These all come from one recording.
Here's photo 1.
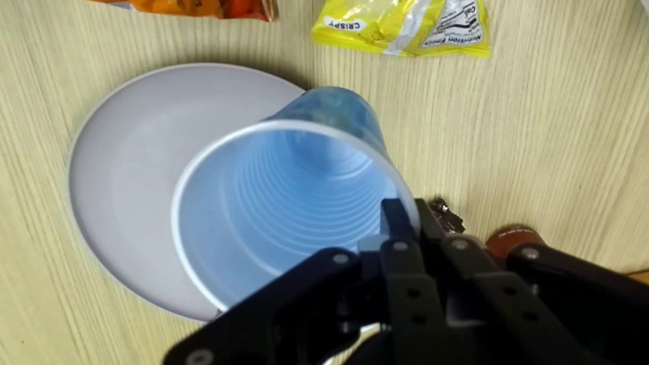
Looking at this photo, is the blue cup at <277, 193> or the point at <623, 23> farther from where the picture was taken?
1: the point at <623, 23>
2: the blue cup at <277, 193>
1
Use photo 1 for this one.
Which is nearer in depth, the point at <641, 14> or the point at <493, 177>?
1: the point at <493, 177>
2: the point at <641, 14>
2
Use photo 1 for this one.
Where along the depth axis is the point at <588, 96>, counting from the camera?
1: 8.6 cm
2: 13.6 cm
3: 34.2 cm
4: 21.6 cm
3
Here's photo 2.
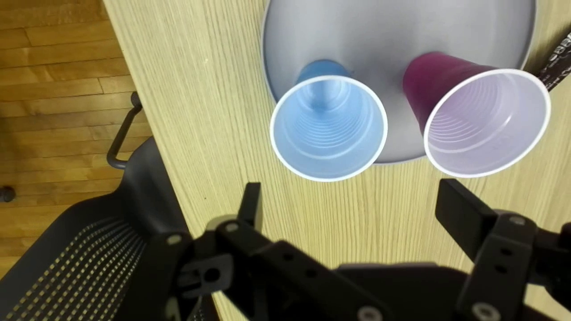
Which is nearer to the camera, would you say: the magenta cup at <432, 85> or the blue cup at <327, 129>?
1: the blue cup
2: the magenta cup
2
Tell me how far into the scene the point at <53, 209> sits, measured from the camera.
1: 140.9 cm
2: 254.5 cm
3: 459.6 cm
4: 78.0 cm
1
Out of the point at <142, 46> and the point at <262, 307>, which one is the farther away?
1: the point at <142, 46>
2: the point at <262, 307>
1
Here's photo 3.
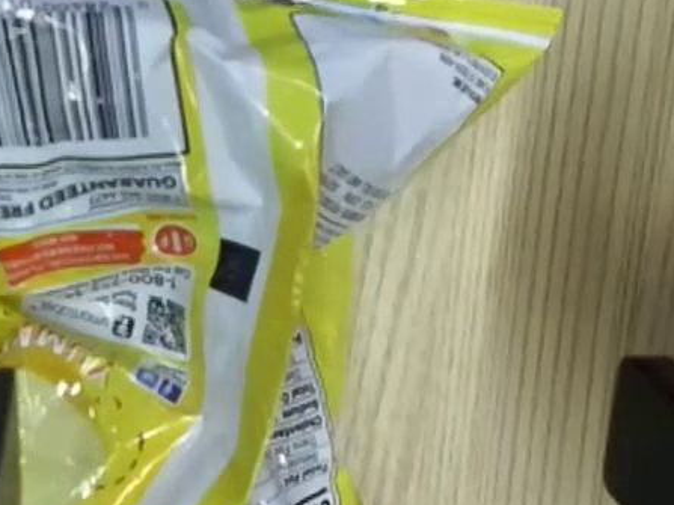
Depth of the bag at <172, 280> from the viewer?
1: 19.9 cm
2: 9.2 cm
1
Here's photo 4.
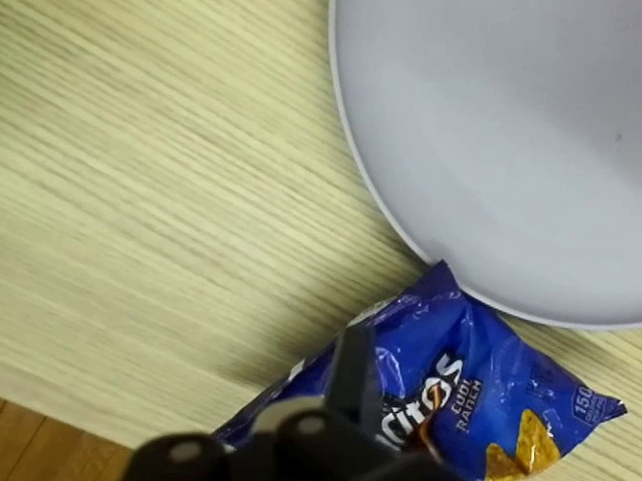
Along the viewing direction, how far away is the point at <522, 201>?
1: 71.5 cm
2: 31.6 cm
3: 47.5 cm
2
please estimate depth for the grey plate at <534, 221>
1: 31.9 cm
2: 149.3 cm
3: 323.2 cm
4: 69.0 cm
1
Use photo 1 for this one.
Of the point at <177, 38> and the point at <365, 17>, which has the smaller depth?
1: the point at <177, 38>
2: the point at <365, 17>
2
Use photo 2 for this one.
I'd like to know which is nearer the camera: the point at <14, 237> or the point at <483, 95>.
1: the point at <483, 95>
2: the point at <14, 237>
1
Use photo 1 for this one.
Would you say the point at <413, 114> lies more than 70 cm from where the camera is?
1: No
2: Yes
1
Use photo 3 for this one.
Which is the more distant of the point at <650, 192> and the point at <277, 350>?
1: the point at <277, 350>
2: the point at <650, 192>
2
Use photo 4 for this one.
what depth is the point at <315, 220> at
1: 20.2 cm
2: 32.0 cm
2
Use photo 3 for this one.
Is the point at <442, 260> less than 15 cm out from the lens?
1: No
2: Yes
1
